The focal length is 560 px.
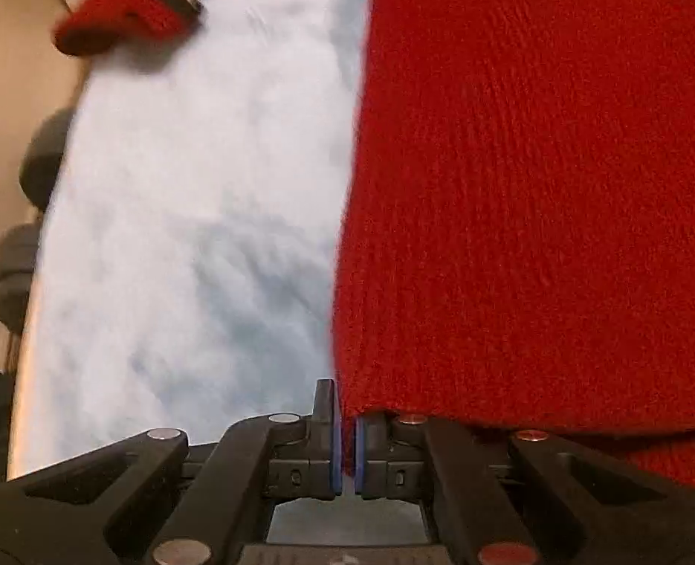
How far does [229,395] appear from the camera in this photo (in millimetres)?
238

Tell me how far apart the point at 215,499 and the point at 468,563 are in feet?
0.121

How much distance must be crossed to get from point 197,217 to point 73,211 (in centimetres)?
10.0

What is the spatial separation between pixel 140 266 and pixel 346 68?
0.173 metres

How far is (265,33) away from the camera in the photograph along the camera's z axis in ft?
1.185

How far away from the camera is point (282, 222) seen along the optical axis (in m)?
0.277

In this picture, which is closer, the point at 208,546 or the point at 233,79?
the point at 208,546

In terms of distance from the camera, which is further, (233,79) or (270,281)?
(233,79)

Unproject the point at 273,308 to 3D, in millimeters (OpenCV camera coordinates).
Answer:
(-34, 12, 254)

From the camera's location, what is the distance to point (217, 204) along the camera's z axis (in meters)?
0.293

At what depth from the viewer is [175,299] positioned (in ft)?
0.883

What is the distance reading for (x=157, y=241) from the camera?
0.290 meters

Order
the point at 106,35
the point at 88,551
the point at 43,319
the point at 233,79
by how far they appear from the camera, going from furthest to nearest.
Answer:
1. the point at 106,35
2. the point at 233,79
3. the point at 43,319
4. the point at 88,551

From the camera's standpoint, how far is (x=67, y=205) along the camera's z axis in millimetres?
329

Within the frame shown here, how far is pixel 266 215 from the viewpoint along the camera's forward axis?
28.1cm

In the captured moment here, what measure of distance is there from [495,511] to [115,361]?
232mm

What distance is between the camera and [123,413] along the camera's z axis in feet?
0.799

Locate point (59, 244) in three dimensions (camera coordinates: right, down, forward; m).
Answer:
(-0.179, -0.022, 0.312)

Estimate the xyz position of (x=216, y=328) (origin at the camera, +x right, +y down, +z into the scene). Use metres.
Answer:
(-0.061, 0.022, 0.255)

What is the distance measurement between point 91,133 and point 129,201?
90 millimetres

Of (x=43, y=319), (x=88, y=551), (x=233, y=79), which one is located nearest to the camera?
(x=88, y=551)

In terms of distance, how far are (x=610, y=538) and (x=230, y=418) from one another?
0.193 m

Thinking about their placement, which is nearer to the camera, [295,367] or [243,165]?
[295,367]
